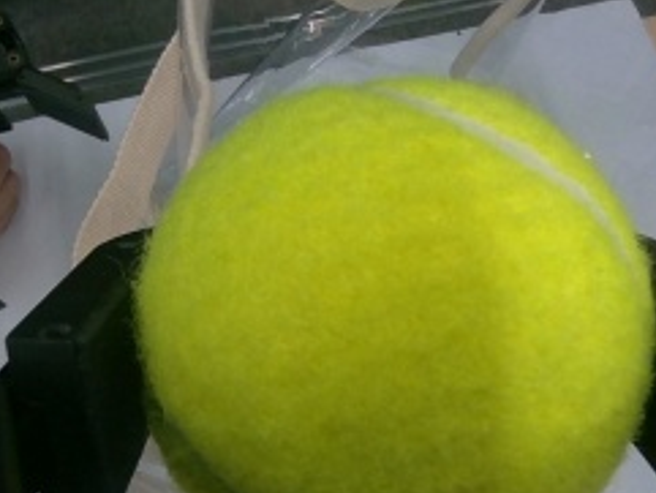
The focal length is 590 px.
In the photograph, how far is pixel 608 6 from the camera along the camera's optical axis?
0.422 m

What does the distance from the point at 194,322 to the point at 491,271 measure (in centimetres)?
3.2

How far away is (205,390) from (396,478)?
0.074 feet

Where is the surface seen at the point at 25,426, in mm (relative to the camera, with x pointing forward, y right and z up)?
(71, -37, -22)

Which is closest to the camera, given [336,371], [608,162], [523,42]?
[336,371]

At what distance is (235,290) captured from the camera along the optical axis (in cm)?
6.3

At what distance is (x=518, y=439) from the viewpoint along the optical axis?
0.061m

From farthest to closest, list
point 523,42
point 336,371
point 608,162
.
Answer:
point 523,42
point 608,162
point 336,371

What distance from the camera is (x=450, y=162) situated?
0.217ft

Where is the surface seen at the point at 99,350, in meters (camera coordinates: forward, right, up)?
(0.072, -0.028, -0.013)

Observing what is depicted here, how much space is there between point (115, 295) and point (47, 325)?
1.1cm

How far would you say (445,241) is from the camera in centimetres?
6.2

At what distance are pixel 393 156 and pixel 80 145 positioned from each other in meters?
0.362

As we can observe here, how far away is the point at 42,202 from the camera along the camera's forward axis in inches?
14.64

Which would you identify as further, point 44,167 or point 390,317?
point 44,167

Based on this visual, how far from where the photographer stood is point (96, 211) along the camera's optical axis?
0.602 ft

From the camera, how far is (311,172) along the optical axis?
0.067 metres

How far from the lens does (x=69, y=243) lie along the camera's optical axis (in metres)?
0.363

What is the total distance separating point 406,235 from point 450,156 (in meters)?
0.011

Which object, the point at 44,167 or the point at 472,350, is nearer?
the point at 472,350

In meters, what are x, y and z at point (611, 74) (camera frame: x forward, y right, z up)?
(0.394, 0.187, 0.113)

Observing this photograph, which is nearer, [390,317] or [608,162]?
[390,317]

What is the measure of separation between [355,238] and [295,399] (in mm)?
18
